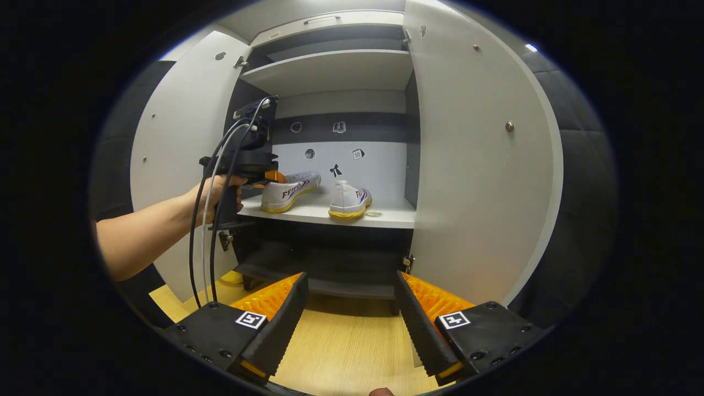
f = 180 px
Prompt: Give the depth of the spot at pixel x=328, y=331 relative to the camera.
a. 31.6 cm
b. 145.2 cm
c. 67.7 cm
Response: a

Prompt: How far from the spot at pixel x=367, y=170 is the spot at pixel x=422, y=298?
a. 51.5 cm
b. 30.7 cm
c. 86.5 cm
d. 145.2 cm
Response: a

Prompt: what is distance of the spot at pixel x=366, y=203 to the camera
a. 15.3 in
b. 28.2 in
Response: a

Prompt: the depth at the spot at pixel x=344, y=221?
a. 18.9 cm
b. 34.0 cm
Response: b

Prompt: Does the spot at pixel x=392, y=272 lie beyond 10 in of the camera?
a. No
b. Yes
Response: b

